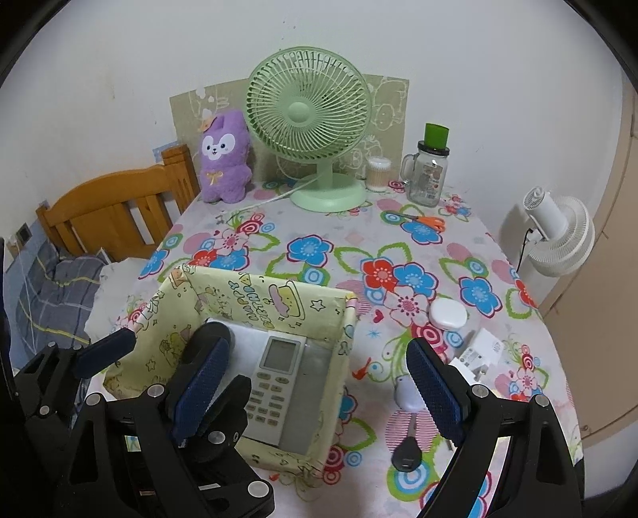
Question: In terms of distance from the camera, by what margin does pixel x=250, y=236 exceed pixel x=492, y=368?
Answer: 20.4 cm more distance.

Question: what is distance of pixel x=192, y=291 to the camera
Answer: Looks like 25.6 cm.

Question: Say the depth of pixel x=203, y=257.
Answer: 40.4 cm from the camera.

